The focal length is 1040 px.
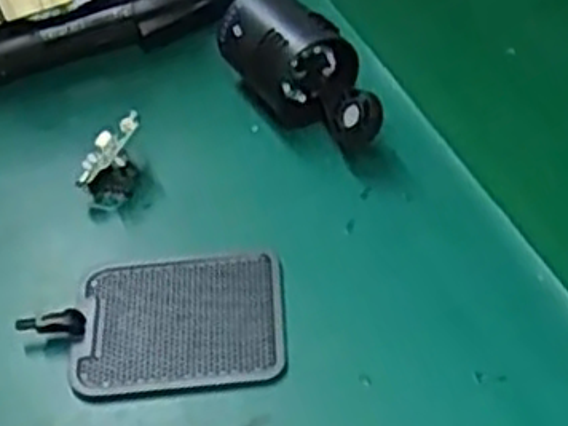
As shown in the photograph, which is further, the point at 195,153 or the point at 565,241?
the point at 565,241

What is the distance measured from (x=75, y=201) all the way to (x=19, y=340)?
9.4 centimetres

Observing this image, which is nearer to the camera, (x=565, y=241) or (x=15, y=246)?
(x=15, y=246)

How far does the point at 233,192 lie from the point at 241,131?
0.054 m

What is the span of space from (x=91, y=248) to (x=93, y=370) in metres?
0.082

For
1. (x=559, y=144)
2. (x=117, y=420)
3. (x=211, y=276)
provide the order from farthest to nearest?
(x=559, y=144)
(x=211, y=276)
(x=117, y=420)

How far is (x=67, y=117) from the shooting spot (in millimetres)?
625

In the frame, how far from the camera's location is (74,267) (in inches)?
20.78

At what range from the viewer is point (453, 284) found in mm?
504

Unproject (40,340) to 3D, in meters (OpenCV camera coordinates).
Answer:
(-0.116, 0.061, 0.498)

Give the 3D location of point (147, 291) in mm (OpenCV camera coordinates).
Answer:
(-66, 38, 508)

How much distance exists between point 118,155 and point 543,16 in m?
0.314

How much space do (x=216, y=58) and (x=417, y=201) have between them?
0.172 metres

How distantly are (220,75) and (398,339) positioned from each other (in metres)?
0.226

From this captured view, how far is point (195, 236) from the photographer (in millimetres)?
535

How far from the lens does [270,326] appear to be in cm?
48.9

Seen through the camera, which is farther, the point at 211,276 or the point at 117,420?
the point at 211,276

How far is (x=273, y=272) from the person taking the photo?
0.514 meters

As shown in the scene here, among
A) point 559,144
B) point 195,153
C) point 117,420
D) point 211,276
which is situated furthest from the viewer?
point 559,144

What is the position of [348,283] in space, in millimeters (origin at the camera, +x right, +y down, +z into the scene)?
(32, 34, 512)

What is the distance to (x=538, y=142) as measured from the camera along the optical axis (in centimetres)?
71.3

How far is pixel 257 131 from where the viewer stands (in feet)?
1.974

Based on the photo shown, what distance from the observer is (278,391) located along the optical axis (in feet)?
1.529
